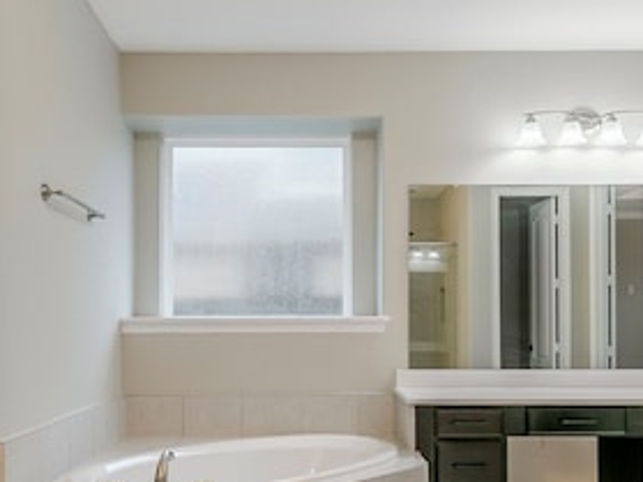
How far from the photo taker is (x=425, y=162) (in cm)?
422

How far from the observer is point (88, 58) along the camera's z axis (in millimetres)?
3532

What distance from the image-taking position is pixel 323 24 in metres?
3.83

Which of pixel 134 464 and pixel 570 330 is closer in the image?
pixel 134 464

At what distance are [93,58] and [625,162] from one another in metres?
2.78

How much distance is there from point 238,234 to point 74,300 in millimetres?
1404

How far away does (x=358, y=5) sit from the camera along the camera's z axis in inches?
142

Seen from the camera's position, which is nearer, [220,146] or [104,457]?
[104,457]

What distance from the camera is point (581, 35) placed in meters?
4.04

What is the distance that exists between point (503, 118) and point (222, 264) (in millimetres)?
1724

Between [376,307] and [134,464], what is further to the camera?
[376,307]

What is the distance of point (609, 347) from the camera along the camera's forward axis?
4.13 metres

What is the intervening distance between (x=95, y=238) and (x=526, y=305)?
2.25 meters

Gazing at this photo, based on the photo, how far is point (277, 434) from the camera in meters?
3.98

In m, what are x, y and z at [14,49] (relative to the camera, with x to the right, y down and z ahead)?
(-1.02, -0.62, 2.60)

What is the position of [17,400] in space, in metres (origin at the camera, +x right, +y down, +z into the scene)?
(-1.01, 0.53, 2.49)

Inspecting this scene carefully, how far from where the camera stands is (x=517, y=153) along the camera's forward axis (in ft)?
14.0

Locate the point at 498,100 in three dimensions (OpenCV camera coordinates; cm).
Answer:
(94, -73, 425)

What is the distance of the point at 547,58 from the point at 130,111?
2.23 meters

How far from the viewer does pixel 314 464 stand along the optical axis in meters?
3.66

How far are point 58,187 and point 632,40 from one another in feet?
9.62
